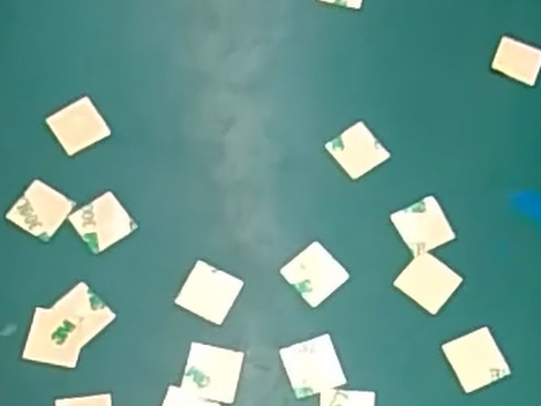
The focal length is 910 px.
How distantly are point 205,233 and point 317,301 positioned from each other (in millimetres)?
40

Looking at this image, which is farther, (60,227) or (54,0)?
(54,0)

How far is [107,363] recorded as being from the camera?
257mm

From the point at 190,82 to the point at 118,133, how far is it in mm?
30

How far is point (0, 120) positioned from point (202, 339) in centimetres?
9.6

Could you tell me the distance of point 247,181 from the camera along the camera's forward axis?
11.22 inches

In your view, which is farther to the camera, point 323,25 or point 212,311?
point 323,25

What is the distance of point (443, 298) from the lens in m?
0.27

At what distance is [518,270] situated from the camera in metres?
0.28

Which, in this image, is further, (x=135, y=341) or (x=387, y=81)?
(x=387, y=81)

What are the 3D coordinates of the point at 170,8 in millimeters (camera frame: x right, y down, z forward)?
(-34, -66, 312)

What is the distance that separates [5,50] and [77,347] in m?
0.11

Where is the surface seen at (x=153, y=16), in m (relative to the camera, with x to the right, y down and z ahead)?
(-0.040, -0.063, 0.310)

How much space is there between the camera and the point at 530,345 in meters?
0.27

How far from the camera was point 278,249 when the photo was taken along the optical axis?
10.85 inches

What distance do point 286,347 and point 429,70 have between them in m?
0.11

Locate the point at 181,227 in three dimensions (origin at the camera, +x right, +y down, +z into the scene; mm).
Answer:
(-27, 8, 277)

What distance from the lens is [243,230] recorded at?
278 millimetres

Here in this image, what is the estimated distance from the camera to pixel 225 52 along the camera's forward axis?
1.002 feet

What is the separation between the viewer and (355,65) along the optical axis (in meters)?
0.31

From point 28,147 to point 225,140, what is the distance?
62mm
